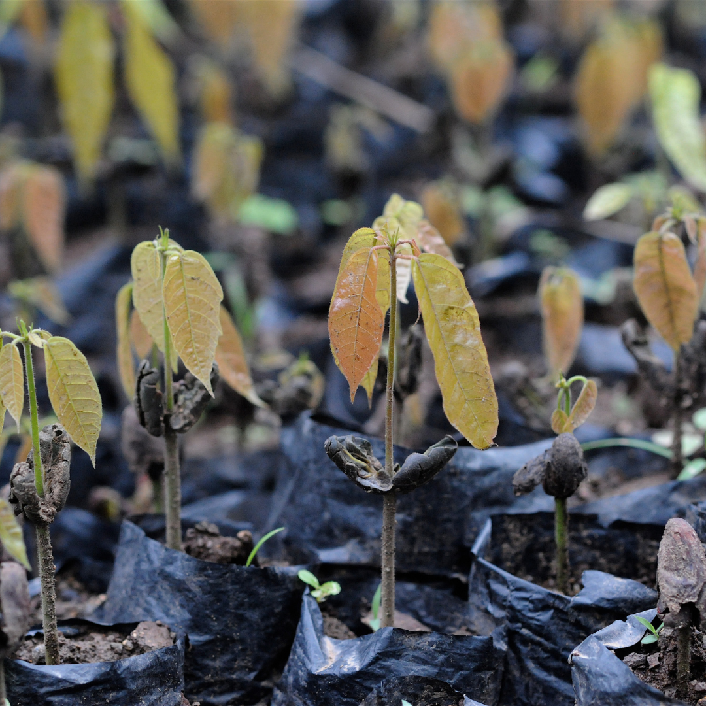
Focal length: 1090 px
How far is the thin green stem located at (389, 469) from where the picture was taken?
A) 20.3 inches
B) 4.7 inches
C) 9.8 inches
A) 20.3 inches
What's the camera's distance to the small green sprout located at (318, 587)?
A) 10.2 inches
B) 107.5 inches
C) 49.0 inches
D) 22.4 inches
D) 22.4 inches
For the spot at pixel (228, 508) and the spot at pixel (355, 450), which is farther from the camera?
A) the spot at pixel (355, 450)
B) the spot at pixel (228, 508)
B) the spot at pixel (228, 508)
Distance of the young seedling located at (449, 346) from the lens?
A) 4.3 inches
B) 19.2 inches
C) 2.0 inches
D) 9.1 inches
B) 19.2 inches
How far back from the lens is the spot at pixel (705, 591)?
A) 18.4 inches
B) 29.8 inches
A) 18.4 inches
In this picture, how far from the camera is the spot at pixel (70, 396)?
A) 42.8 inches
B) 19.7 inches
B) 19.7 inches
